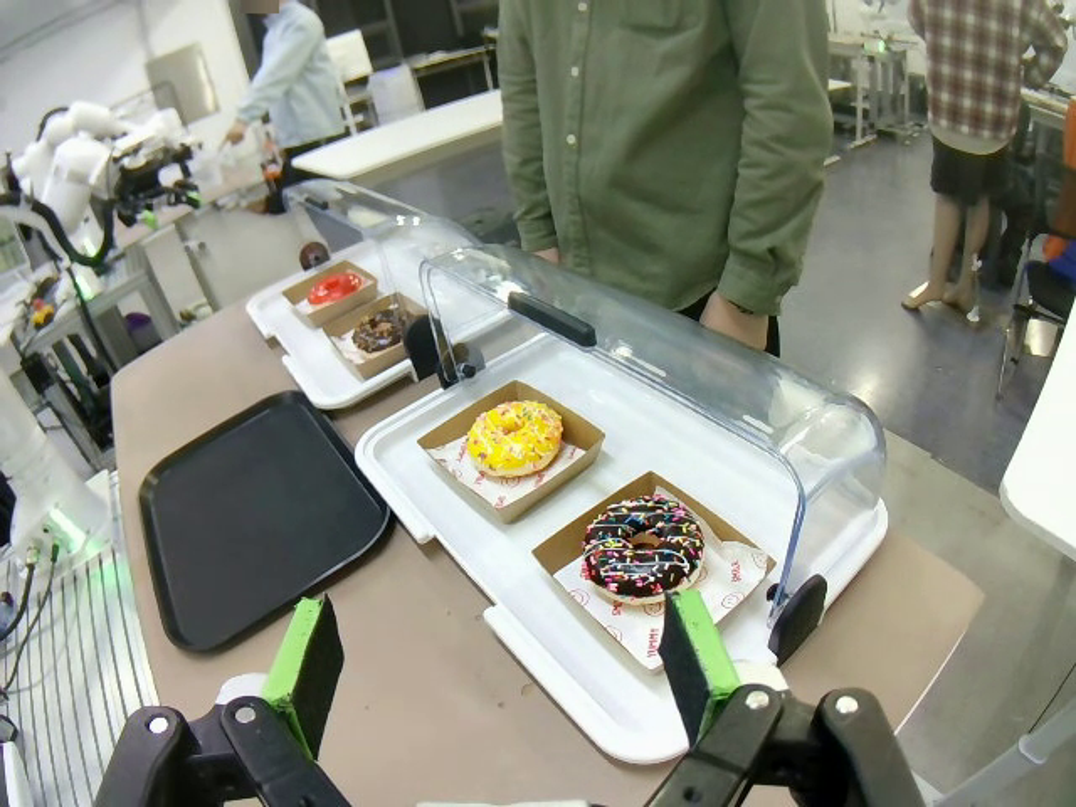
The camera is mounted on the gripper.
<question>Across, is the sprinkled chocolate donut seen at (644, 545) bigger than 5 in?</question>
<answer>No</answer>
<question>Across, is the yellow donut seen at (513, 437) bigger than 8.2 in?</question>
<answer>No</answer>
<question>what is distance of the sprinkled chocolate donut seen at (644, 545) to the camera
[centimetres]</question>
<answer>It's about 44.0 cm away.</answer>
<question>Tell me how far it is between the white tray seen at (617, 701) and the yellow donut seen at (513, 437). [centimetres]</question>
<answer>roughly 26.8 cm</answer>
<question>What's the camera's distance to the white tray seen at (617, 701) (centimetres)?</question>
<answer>I'd estimate 37.7 cm.</answer>
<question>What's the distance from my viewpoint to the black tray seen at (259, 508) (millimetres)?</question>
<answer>Close to 608 mm.</answer>
